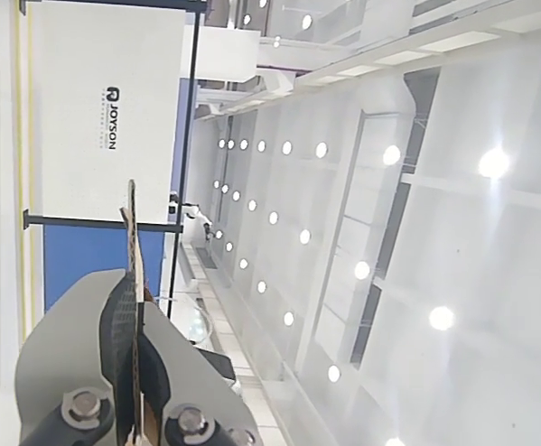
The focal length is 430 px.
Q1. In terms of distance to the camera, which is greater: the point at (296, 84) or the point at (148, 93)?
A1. The point at (296, 84).

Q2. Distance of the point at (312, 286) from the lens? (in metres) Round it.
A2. 7.0 m.

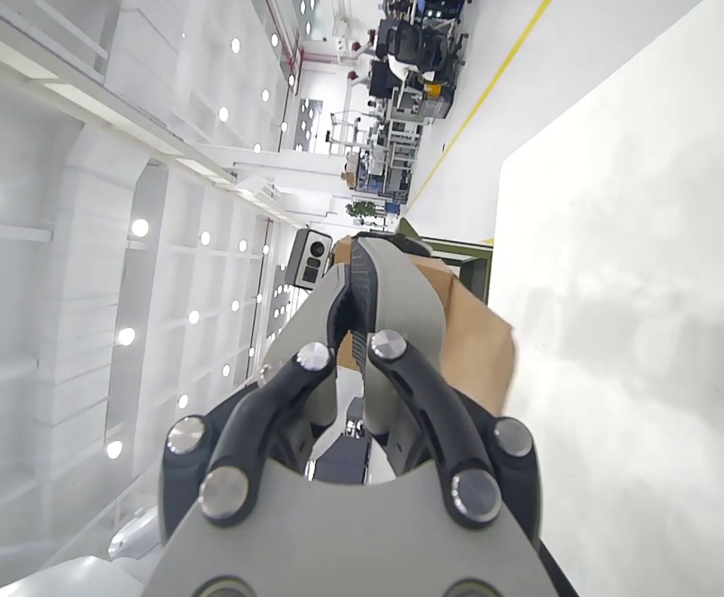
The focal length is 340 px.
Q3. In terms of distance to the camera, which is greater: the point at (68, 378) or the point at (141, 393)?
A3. The point at (141, 393).

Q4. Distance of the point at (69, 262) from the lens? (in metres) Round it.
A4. 3.5 m.

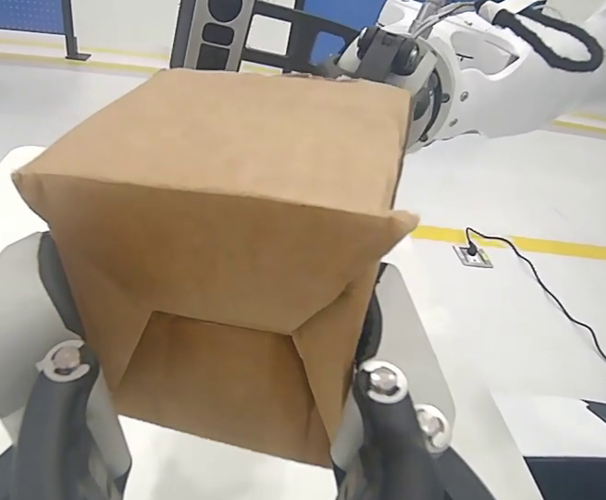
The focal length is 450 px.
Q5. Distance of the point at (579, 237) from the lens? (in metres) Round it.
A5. 2.1 m.

